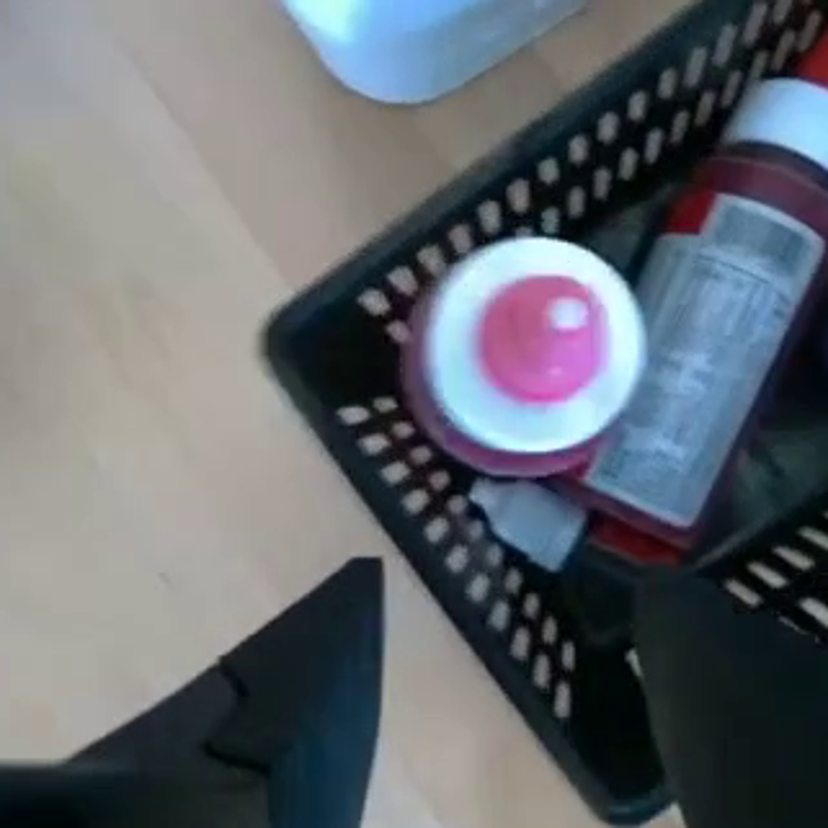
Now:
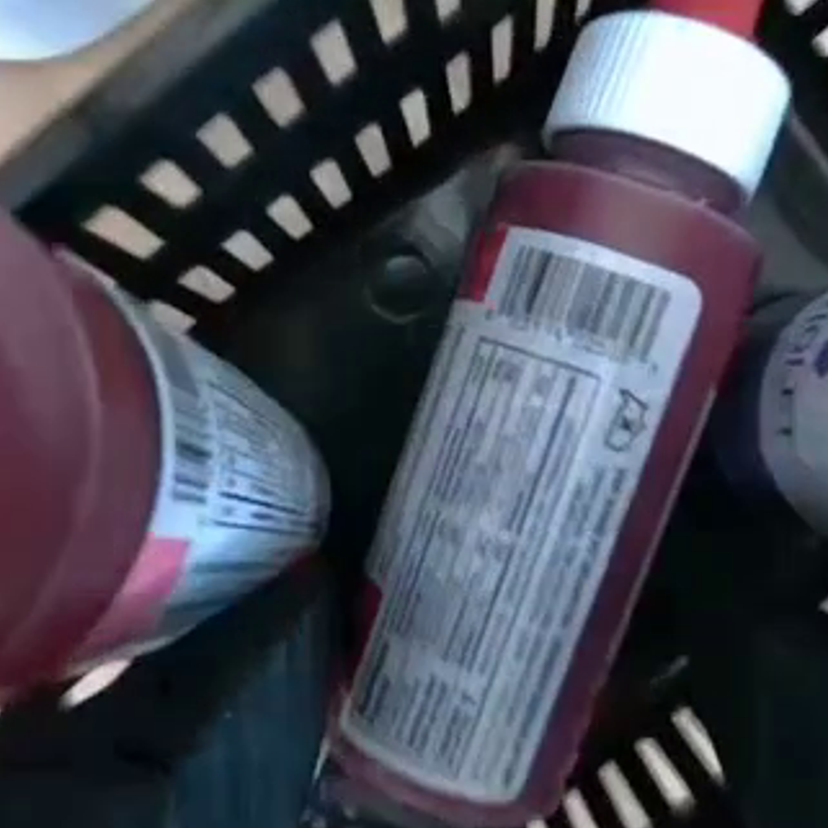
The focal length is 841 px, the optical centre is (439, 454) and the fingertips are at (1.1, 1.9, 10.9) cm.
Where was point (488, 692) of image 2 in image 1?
[689, 459]
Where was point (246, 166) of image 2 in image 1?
[553, 185]
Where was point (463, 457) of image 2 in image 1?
[684, 324]
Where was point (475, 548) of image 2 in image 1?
[691, 375]
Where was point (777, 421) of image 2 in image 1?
out of view
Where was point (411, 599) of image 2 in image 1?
[646, 404]
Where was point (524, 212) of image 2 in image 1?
[725, 186]
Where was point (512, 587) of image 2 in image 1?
[710, 399]
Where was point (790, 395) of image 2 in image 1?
out of view
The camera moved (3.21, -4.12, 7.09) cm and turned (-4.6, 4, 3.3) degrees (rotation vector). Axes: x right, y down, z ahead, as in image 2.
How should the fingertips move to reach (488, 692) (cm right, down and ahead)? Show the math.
Same point in image 1: (689, 459)
Lens distortion: small
Corrected for the turn = (689, 459) rotated by (4.6, -4, -3.3) degrees = (625, 379)
Disparity in y = 379 − 692 = -313 px
Pixels from centre = 379 − 454 = -75 px
Depth = (focal length × move down − pixels from centre × move ahead) / disparity = (841 × (-4.12) − (-75) × 7.09) / (-313) = (-3464.92 − (-531.75)) / (-313) = -2933.17 / (-313) = 9.4 cm
Right of the camera = (x − centre x) × depth / focal length = (488 − 439) × 9.4 / 841 = 0.5 cm
Down from the camera = (y − centre y) × depth / focal length = (692 − 454) × 9.4 / 841 = 2.7 cm
From the fingertips = (right, down, depth) − fingertips = (0.5, 2.7, 9.4) − (1.1, 1.9, 10.9) = (-0.6, 0.8, -1.5) cm
Would the fingertips close on that exact spot? yes
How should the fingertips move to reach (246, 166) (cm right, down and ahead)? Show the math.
Same point in image 1: (553, 185)
Lens distortion: small
Corrected for the turn = (553, 185) rotated by (4.6, -4, -3.3) degrees = (478, 106)
Disparity in x = 478 − 246 = 232 px
Pixels from centre = 478 − 439 = 39 px
Depth = (focal length × move right − pixels from centre × move ahead) / disparity = (841 × 3.21 − 39 × 7.09) / 232 = (2699.61 − 276.51) / 232 = 2423.1 / 232 = 10.4 cm
Right of the camera = (x − centre x) × depth / focal length = (246 − 439) × 10.4 / 841 = -2.4 cm
Down from the camera = (y − centre y) × depth / focal length = (166 − 454) × 10.4 / 841 = -3.6 cm
From the fingertips = (right, down, depth) − fingertips = (-2.4, -3.6, 10.4) − (1.1, 1.9, 10.9) = (-3.5, -5.5, -0.5) cm
Would the fingertips close on that exact spot? no
